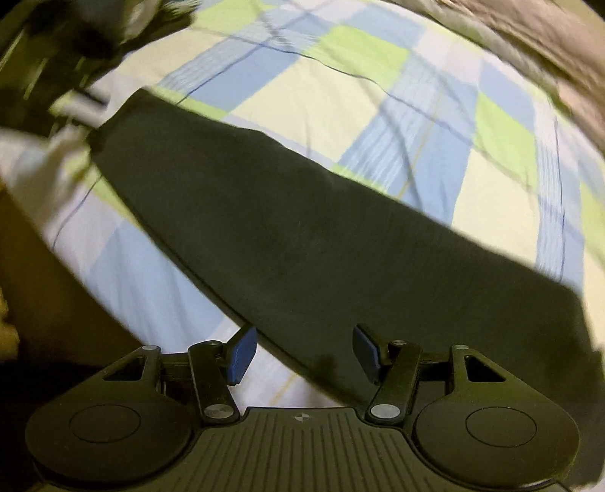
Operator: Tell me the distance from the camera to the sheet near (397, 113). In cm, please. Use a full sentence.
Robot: From the lens, the sheet near (397, 113) is about 32.7 centimeters away.
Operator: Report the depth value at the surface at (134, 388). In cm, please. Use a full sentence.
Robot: Measured from the camera, the surface at (134, 388) is 5.8 centimeters away.
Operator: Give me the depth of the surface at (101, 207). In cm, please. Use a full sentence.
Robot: Relative to the camera, the surface at (101, 207) sits at a depth of 25.3 centimeters.
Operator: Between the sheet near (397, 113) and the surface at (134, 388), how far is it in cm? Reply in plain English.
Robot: Straight-line distance, the surface at (134, 388) to the sheet near (397, 113): 37.7 centimeters.
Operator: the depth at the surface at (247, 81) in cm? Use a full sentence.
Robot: The camera's distance to the surface at (247, 81) comes out to 33.8 centimeters.
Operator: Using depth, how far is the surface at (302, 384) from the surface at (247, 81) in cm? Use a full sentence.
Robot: Taking depth into account, the surface at (302, 384) and the surface at (247, 81) are 36.5 centimeters apart.
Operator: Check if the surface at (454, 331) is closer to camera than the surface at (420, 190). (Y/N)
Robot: Y.
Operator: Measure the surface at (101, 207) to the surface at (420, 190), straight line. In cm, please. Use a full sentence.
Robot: The surface at (101, 207) and the surface at (420, 190) are 34.8 centimeters apart.
